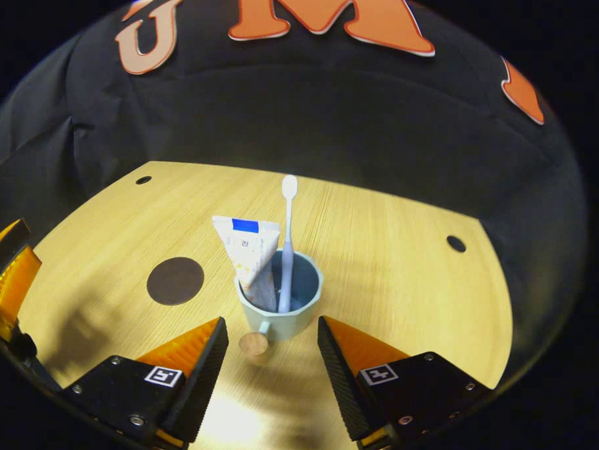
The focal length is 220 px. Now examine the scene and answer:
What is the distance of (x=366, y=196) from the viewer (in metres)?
0.463

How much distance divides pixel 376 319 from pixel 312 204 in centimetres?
27.3

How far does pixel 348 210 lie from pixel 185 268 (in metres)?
0.321

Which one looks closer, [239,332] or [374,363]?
[374,363]

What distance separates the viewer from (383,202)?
17.66 inches

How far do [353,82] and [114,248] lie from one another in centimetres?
54.6

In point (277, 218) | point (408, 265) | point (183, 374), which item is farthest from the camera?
point (277, 218)

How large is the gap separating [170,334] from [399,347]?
293mm

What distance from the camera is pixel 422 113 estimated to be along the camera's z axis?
0.885 ft

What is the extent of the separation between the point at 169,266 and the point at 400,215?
45.4cm

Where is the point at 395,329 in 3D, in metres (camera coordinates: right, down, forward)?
(0.134, 0.154, 0.228)

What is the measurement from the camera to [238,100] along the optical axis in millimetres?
343

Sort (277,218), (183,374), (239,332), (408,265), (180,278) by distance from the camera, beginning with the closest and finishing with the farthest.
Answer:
(183,374) → (239,332) → (180,278) → (408,265) → (277,218)

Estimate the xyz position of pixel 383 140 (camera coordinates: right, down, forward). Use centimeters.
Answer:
(16.5, -17.9, 34.8)

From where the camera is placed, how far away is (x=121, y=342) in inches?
6.21

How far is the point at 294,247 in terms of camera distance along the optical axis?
334 millimetres

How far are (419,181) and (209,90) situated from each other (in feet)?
1.620

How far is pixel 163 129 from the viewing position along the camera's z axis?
43.0 centimetres

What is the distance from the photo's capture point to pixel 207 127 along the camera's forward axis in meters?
0.419

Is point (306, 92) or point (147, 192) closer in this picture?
point (306, 92)

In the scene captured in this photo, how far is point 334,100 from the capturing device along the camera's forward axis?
0.306 m

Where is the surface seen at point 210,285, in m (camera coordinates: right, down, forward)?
(-0.120, 0.094, 0.259)

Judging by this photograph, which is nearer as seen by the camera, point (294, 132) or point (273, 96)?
point (273, 96)
